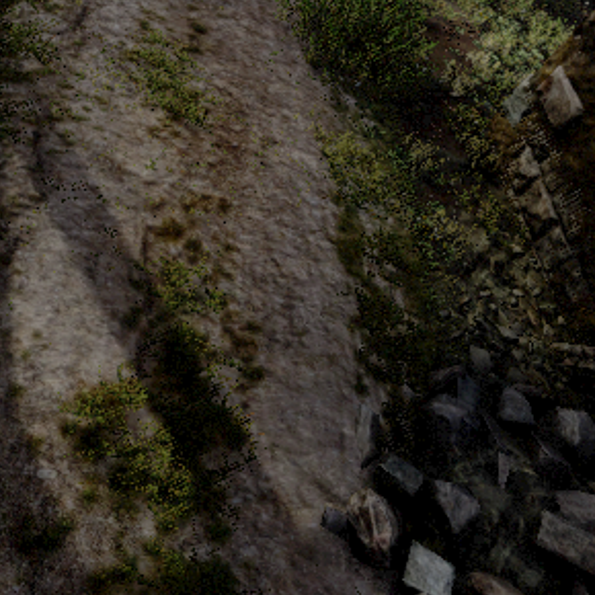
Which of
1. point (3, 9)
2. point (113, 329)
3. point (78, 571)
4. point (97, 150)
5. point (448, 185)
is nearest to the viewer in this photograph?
point (78, 571)

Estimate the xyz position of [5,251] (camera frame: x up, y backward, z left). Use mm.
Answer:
(343, -4484, 2076)

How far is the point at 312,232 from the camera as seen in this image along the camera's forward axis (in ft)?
18.8

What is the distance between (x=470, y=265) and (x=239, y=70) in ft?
10.1

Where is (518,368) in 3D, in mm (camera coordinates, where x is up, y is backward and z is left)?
(-561, -6150, -1913)

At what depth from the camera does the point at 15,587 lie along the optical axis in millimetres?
3619

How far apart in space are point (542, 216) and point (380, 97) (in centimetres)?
216

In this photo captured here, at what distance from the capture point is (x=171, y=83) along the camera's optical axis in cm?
611

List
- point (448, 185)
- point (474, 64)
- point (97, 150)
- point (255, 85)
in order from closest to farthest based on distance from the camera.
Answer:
point (97, 150) < point (255, 85) < point (448, 185) < point (474, 64)

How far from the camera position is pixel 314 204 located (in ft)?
19.6

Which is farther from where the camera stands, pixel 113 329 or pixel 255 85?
pixel 255 85

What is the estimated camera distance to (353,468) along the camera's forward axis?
15.6 ft

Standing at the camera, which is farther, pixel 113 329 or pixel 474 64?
pixel 474 64

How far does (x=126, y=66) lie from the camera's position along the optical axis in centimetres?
593

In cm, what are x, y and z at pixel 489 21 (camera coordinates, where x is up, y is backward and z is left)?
(430, -987, -294)

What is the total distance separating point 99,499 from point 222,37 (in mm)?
4927

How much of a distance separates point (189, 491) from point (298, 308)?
65.3 inches

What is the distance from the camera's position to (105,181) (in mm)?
5180

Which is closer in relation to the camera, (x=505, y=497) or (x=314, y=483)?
(x=314, y=483)

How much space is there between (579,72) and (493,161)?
1423 mm

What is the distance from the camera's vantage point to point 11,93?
5288 mm

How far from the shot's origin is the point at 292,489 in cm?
452

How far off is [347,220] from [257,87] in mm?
1818
